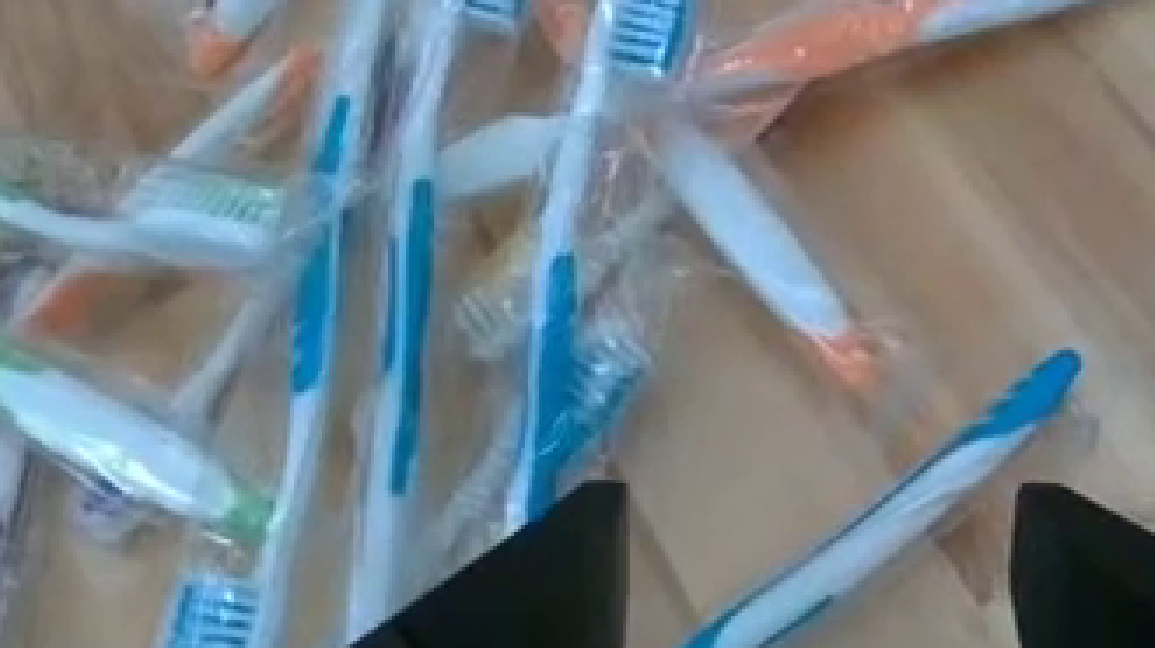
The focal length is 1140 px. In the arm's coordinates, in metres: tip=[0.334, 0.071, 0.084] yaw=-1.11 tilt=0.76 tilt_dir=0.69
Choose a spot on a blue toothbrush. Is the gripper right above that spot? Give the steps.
Blue toothbrush: at (841, 551)
Going straight down, the gripper lands at: (893, 641)
Gap right in the picture ≈ -0.007 m
Gap up in the picture ≈ 0.013 m
Picture right, in the arm's axes = (cos(yaw), sin(yaw)) = (cos(-1.11), sin(-1.11)) = (0.445, -0.896)
Picture up, in the arm's axes = (-sin(yaw), cos(yaw)) = (0.896, 0.445)
Move = gap right × picture right + gap up × picture up = -0.007 × (0.445, -0.896) + 0.013 × (0.896, 0.445) = (0.009, 0.012) m
Target = tip + move = (0.334, 0.071) + (0.009, 0.012) = (0.343, 0.083) m
Length of the move = √(0.009² + 0.012²) = 0.015 m
Lined up (within 0.02 m)? 0.015 < 0.02, so yes
